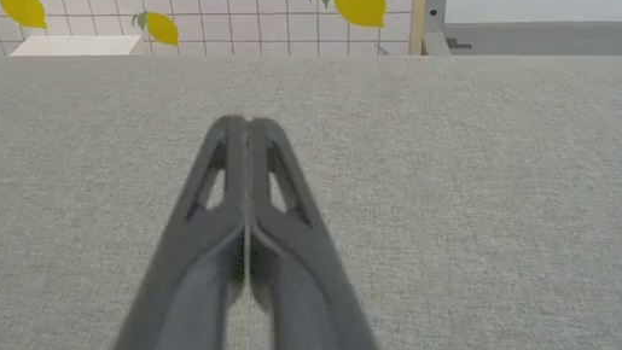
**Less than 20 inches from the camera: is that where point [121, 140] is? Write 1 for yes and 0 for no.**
1

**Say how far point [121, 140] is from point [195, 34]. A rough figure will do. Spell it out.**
Twenty-six inches

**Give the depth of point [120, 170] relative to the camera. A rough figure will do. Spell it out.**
Thirteen inches

